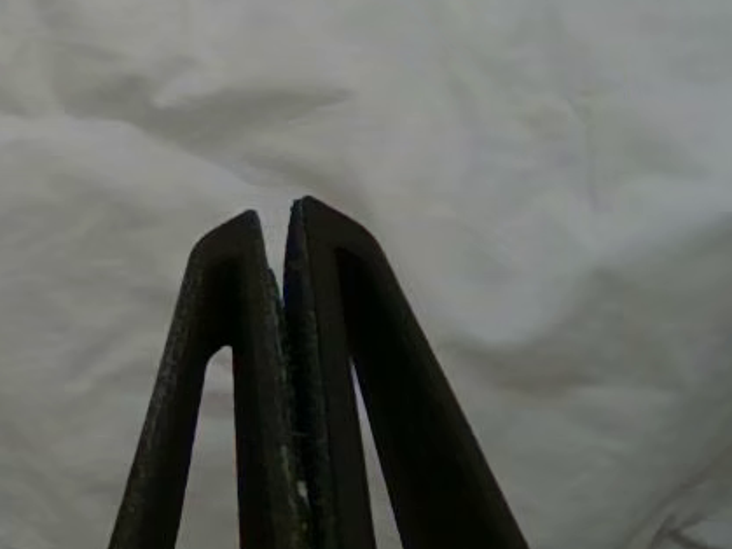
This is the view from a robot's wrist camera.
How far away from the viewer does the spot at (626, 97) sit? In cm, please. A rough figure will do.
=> 53 cm
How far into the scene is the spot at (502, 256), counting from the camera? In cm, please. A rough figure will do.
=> 52 cm
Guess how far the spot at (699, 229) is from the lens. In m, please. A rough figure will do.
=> 0.52 m
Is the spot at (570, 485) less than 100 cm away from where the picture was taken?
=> Yes
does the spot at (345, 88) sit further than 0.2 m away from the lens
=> Yes
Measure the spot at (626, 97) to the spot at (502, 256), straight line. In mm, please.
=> 89 mm
